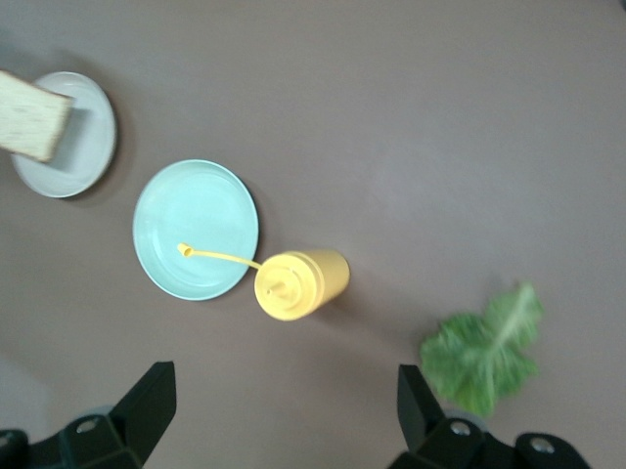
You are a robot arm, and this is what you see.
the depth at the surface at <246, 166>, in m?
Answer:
0.539 meters
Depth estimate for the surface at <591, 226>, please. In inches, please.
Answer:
16.8 inches
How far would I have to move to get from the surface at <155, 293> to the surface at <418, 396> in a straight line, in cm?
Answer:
53.5 centimeters
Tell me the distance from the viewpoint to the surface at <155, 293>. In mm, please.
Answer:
577 millimeters
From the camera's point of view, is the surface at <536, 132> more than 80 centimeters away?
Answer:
nope
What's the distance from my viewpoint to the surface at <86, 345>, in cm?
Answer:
61.1 centimeters
